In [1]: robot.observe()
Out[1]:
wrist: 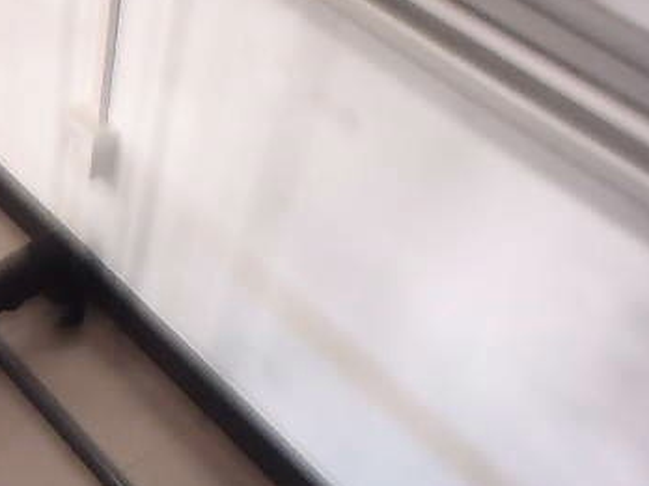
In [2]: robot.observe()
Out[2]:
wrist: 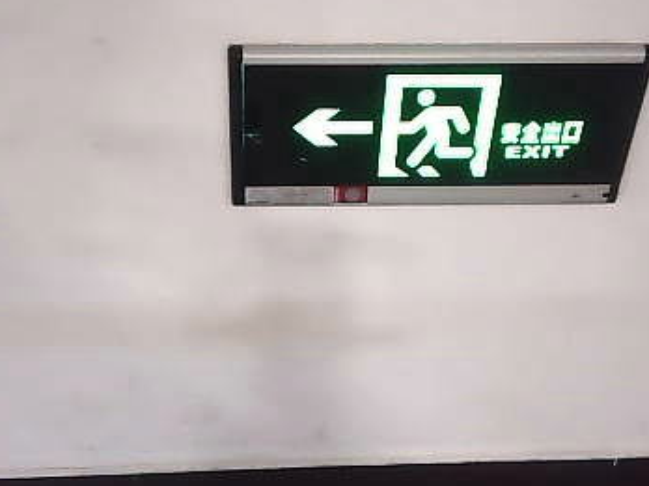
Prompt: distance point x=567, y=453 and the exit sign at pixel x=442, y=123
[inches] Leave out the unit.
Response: 21.5

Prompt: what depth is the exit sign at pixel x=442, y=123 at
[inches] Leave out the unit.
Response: 31.6

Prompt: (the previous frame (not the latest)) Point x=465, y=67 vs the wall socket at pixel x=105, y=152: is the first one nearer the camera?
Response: yes

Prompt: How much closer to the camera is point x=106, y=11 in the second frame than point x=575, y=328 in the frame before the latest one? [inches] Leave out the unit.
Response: 7.3

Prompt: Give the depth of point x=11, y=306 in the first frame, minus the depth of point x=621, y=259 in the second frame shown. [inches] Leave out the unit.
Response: 19.5

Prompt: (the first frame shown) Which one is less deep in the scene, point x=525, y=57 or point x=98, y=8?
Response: point x=525, y=57

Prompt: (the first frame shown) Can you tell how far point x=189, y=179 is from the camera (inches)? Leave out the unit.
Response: 49.1

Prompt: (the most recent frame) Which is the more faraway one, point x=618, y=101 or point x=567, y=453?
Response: point x=567, y=453

